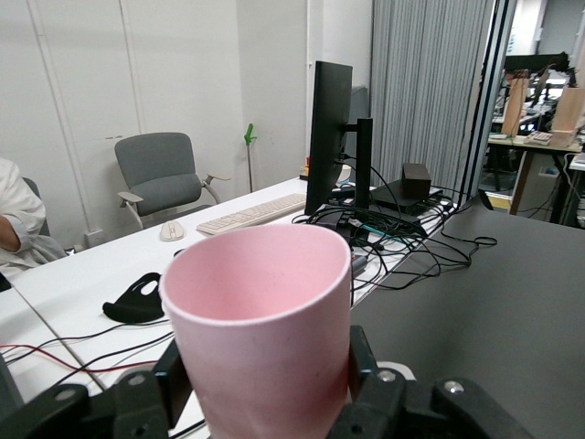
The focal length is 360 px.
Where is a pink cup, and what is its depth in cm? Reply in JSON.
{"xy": [257, 296], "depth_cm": 16.4}
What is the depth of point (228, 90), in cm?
248.1
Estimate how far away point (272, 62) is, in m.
2.33
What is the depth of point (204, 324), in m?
0.10
